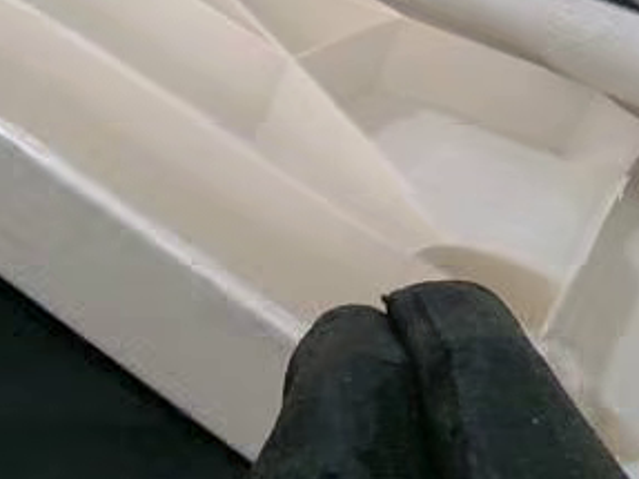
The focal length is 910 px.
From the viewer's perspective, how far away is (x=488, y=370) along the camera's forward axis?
0.237ft

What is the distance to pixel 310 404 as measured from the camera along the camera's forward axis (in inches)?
2.83

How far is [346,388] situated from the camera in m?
0.07

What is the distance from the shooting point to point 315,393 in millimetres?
73

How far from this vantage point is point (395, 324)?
8.5cm

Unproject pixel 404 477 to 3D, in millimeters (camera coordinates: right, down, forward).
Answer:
(6, 17, 64)

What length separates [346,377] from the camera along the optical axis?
75 millimetres

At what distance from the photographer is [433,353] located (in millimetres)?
76

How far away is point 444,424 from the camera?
0.07 metres

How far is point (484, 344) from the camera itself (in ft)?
0.25
